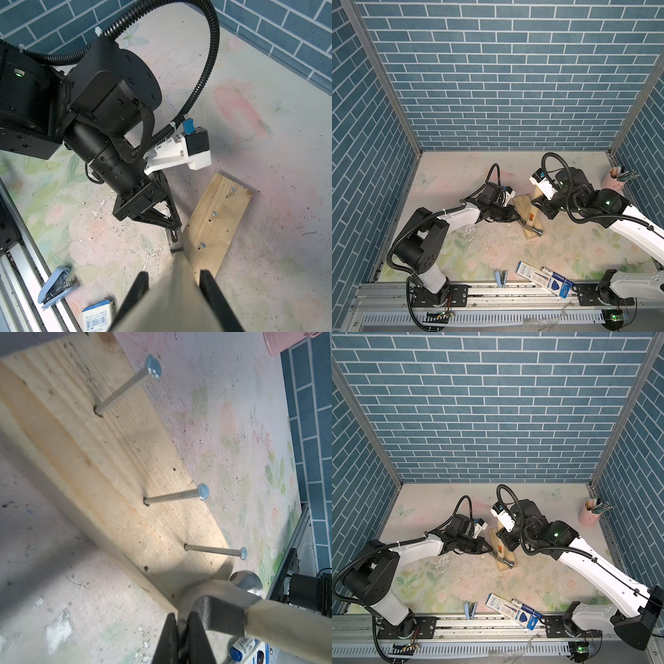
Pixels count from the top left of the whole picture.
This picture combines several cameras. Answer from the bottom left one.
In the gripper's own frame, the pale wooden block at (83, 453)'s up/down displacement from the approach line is 7 cm up.
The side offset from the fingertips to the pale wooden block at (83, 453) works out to 5 cm to the left.
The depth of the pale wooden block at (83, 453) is 9 cm.
